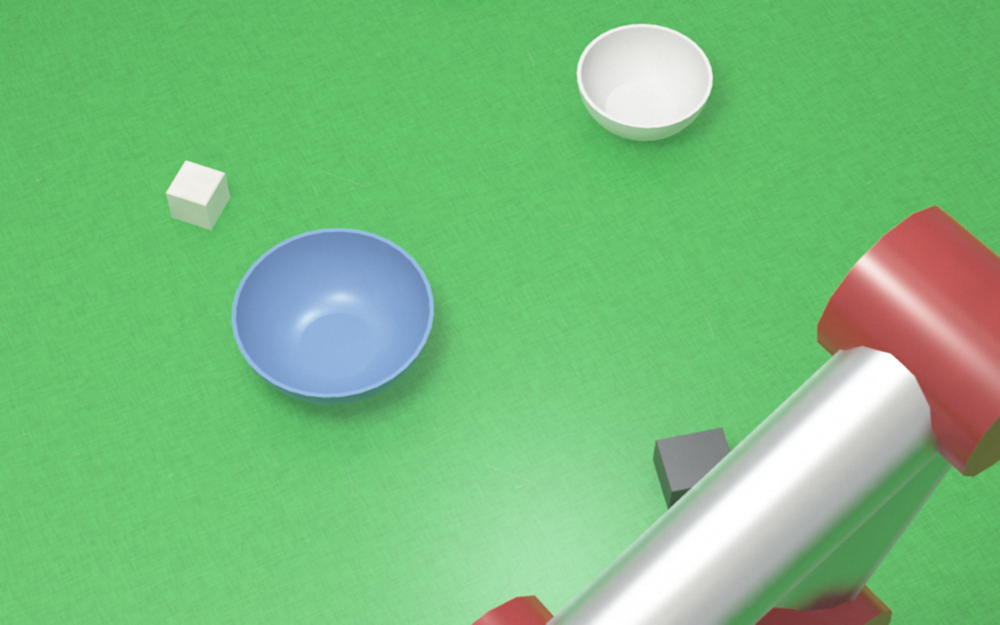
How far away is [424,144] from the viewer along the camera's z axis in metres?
1.470

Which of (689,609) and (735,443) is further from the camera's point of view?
(735,443)

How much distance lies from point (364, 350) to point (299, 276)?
0.078m

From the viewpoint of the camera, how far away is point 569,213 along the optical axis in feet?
4.698

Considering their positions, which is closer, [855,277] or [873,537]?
[855,277]

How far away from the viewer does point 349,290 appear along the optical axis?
1378 millimetres

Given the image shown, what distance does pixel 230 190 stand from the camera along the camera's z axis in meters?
1.444

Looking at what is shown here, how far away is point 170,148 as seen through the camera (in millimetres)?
1467

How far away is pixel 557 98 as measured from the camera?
4.915 ft

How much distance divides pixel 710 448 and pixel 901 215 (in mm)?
291

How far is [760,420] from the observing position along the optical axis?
4.355 ft

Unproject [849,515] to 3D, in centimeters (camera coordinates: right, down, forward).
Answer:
(17.5, 10.1, 88.2)

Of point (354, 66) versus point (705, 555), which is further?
point (354, 66)

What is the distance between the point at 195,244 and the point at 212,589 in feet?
0.989

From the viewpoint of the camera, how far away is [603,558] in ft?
4.151

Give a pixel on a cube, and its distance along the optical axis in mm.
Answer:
[198,194], 1397 mm

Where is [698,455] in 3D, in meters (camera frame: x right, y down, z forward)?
(0.143, 0.104, 1.276)

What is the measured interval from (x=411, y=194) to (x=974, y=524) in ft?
1.680
